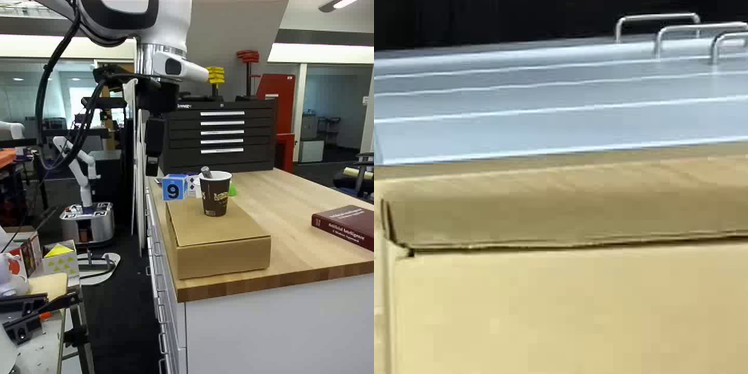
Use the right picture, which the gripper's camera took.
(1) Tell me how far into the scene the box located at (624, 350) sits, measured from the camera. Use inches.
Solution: 13.9 in.
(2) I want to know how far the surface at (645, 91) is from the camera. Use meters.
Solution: 0.684 m.
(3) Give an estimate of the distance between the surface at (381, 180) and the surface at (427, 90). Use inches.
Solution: 14.4 in.
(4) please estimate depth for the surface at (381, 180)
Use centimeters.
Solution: 40.0 cm.
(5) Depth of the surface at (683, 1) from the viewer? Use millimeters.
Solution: 1318 mm.
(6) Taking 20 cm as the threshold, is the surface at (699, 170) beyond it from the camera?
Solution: Yes.
